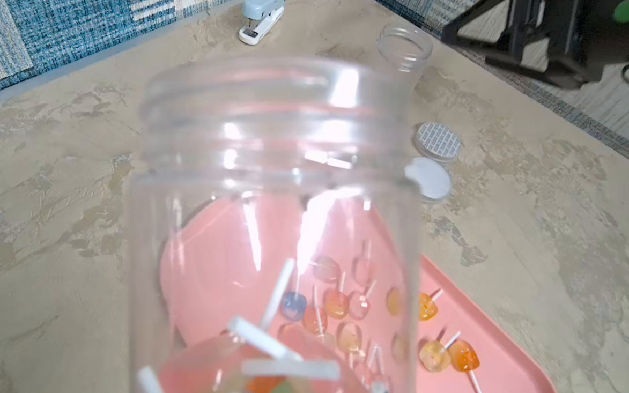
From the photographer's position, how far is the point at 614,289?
401mm

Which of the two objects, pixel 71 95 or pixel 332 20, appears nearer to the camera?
pixel 71 95

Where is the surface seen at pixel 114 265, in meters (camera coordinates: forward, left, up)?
(0.288, 0.171, -0.055)

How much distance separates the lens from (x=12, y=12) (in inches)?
14.02

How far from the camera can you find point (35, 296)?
0.259m

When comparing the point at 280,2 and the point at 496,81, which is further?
the point at 496,81

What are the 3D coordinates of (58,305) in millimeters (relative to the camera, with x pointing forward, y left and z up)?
(260, 203, -80)

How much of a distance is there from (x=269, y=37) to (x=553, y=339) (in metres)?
0.468

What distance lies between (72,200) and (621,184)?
636mm

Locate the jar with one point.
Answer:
(278, 142)

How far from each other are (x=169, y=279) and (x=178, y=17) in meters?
0.571

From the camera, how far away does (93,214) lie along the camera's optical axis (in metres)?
0.308

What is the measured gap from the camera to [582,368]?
1.120 feet

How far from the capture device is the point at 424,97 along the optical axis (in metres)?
0.519

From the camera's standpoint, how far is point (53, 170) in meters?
0.323

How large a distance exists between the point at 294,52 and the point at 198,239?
1.618 feet

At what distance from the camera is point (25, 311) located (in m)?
0.251

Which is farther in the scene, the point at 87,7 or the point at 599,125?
the point at 599,125
